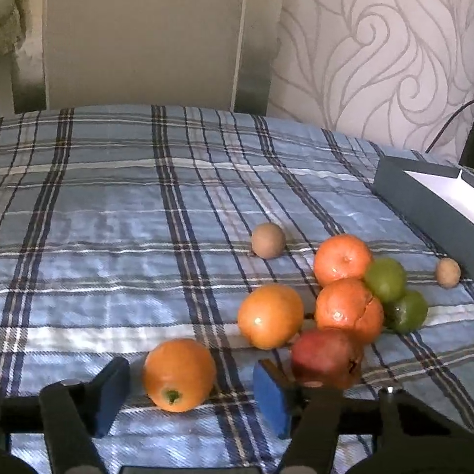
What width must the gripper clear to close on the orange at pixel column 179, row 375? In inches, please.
1.2 inches
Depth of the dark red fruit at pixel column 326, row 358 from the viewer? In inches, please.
6.0 inches
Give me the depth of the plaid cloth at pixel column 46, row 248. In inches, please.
9.2 inches
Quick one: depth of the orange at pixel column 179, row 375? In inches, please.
5.6 inches
